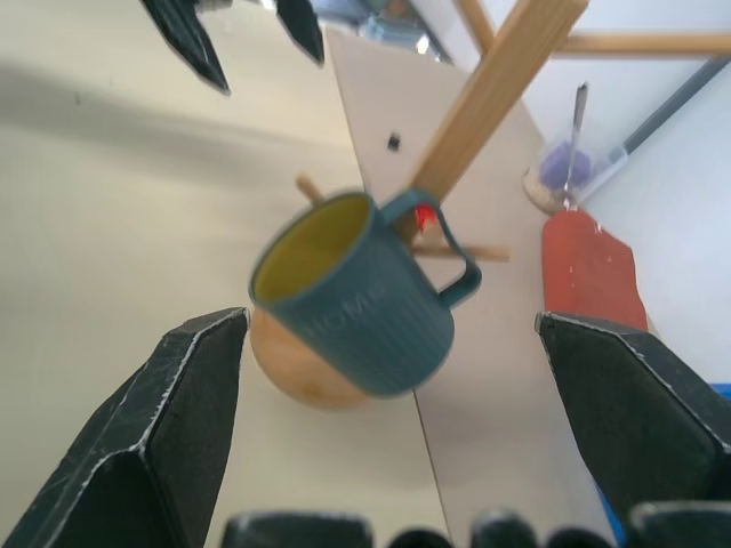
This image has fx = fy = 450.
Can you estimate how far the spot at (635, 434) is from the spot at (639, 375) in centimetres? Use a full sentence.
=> The spot at (639, 375) and the spot at (635, 434) sit about 1.0 cm from each other.
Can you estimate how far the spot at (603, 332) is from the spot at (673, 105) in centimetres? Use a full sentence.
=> The spot at (673, 105) and the spot at (603, 332) sit about 89.0 cm from each other.
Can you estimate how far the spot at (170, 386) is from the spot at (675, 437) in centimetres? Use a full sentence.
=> The spot at (675, 437) and the spot at (170, 386) sit about 7.2 cm from each other.
